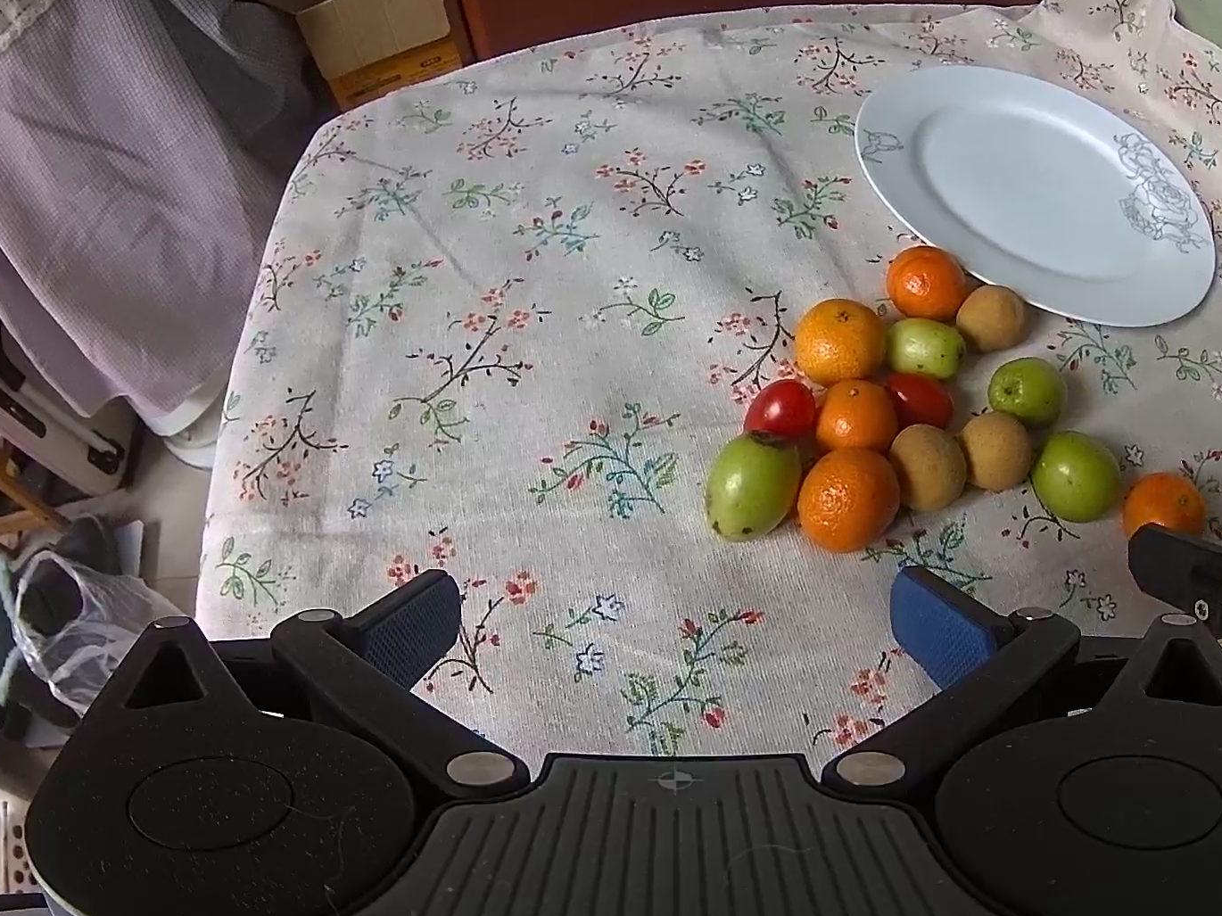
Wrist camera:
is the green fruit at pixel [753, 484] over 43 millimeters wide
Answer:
Nope.
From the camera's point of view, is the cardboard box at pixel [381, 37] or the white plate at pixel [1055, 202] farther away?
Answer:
Measured from the camera, the farther of the white plate at pixel [1055, 202] and the cardboard box at pixel [381, 37] is the cardboard box.
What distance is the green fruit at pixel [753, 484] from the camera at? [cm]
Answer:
The camera sees the green fruit at pixel [753, 484] at a depth of 19.6 centimeters.
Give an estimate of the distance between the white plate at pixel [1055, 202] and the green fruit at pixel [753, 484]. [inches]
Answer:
The Euclidean distance from the white plate at pixel [1055, 202] to the green fruit at pixel [753, 484] measures 9.1 inches.
